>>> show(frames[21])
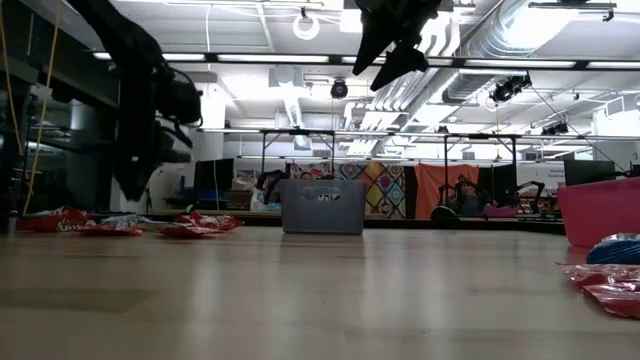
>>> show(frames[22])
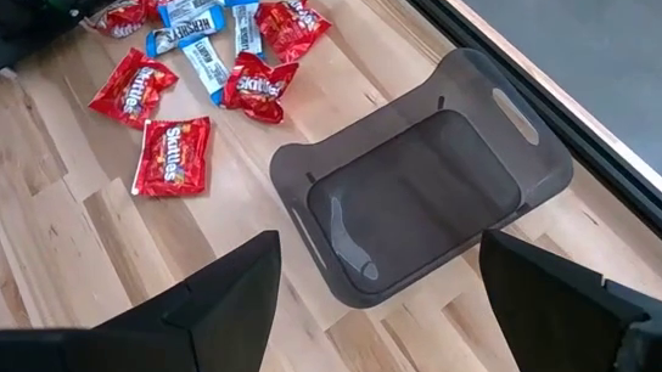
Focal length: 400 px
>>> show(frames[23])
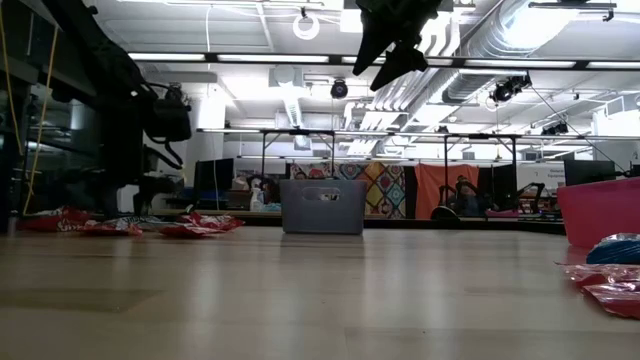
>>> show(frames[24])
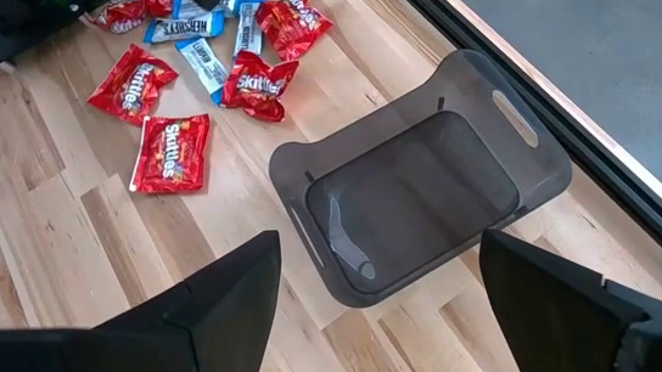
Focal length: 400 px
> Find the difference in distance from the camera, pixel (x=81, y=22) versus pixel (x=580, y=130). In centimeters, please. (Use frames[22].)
The depth of pixel (x=81, y=22) exceeds that of pixel (x=580, y=130) by 13.6 cm.
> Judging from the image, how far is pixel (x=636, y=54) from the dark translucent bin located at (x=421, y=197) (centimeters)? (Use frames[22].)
Between pixel (x=636, y=54) and the dark translucent bin located at (x=421, y=197), the distance is 138.5 cm.
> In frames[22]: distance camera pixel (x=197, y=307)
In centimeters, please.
The estimated depth of pixel (x=197, y=307) from the camera is 6.6 cm.
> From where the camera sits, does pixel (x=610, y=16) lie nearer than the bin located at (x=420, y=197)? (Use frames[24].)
No
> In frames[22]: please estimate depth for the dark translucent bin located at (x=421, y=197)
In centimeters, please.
Looking through the camera, the dark translucent bin located at (x=421, y=197) is about 36.2 cm away.
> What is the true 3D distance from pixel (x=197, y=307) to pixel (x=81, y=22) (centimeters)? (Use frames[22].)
Between pixel (x=197, y=307) and pixel (x=81, y=22), the distance is 54.4 cm.
